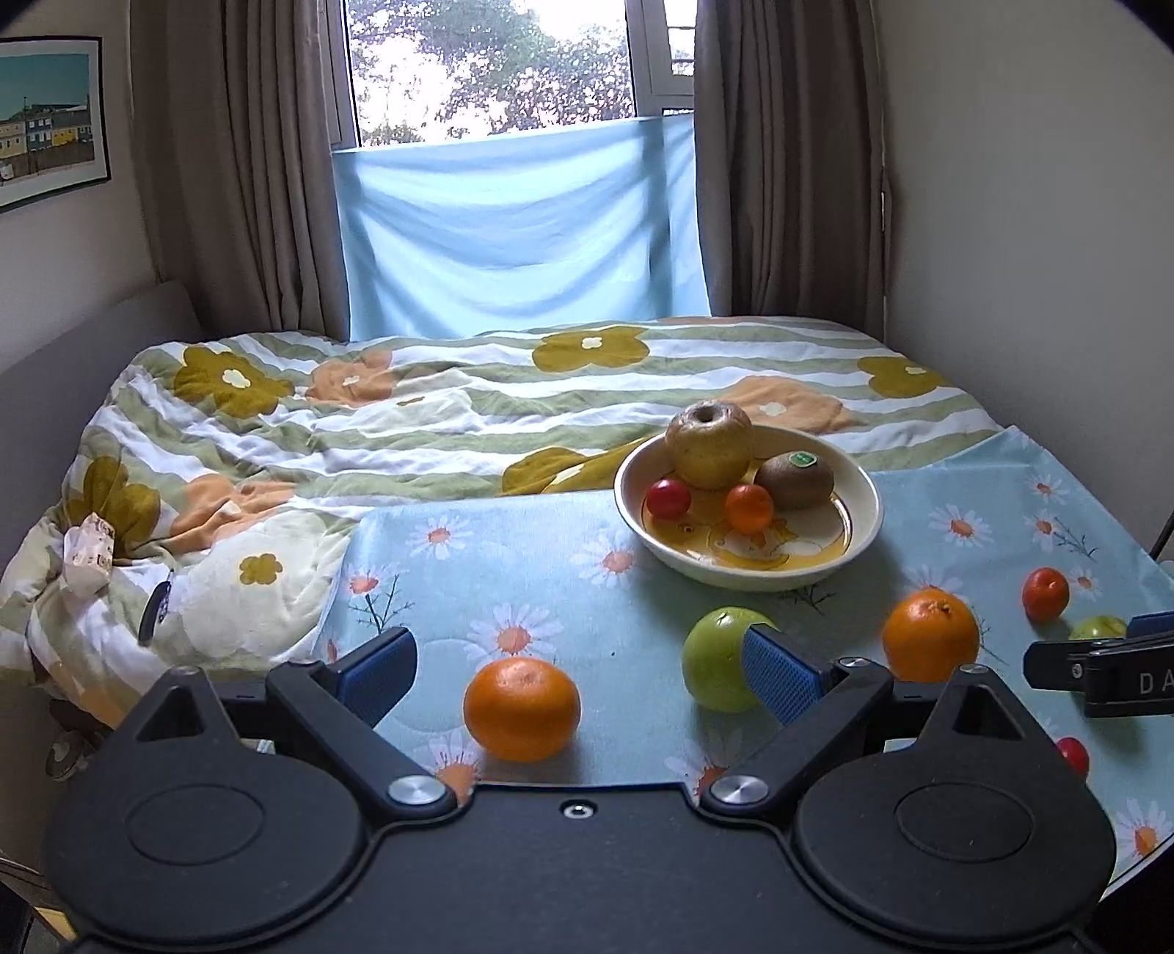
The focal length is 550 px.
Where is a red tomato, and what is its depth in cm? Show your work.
Position in the image: (668, 497)
Endpoints: (645, 499), (691, 503)
Apparent span = √((691 − 645)² + (503 − 499)²) = 46 px
Actual span ≈ 3.5 cm
Distance = focal length × actual span ÷ apparent span = 550 × 3.5 ÷ 46 = 41.8 cm
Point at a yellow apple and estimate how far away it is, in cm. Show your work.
Position in the image: (709, 445)
Endpoints: (667, 451), (754, 440)
Apparent span = √((754 − 667)² + (451 − 440)²) = 88 px
Actual span ≈ 6.8 cm
Distance = focal length × actual span ÷ apparent span = 550 × 6.8 ÷ 88 = 42.5 cm
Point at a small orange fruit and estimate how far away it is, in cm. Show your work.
Position in the image: (749, 508)
Endpoints: (749, 484), (749, 536)
Apparent span = 536 − 484 = 52 px
Actual span ≈ 3.6 cm
Distance = focal length × actual span ÷ apparent span = 550 × 3.6 ÷ 52 = 38.1 cm
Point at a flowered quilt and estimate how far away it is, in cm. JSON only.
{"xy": [367, 434], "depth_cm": 100.2}
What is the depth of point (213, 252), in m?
1.241
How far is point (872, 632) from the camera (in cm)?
30.1
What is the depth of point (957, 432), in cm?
76.4
